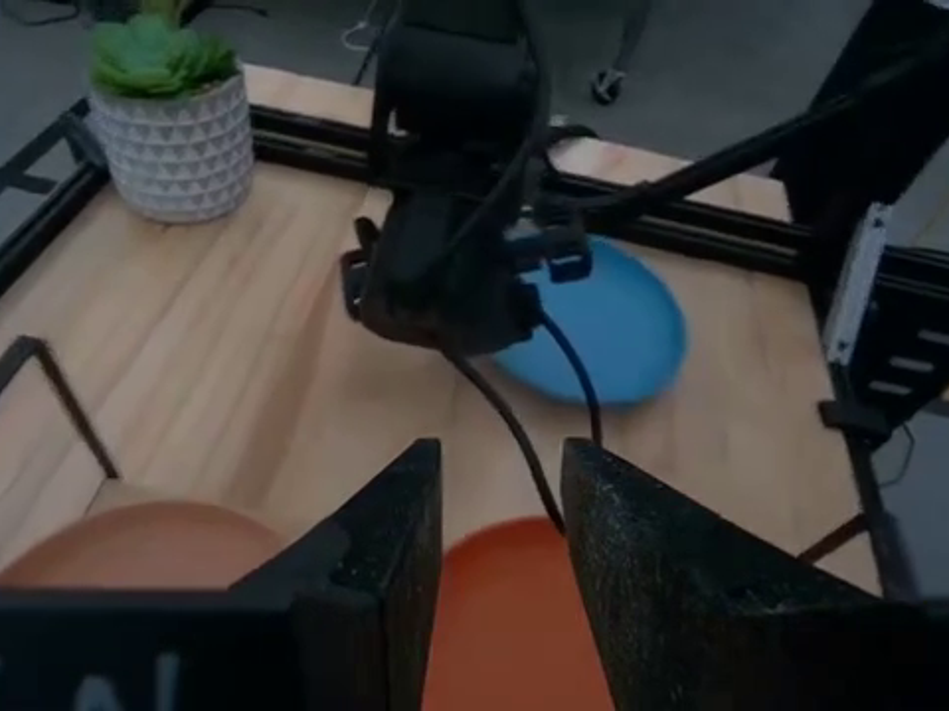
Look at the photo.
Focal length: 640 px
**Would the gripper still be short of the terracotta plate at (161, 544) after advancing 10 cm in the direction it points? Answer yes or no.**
yes

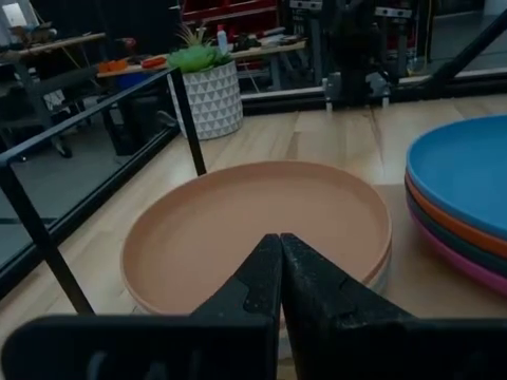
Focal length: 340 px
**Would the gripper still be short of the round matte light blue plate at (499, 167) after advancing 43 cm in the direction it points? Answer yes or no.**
no

